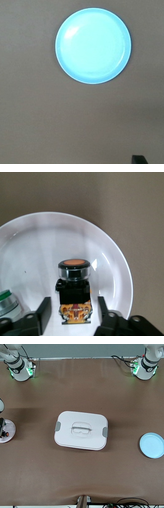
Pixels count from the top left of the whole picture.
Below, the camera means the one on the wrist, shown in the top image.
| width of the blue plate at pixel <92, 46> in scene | 187mm. |
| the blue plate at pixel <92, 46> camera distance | 599mm. |
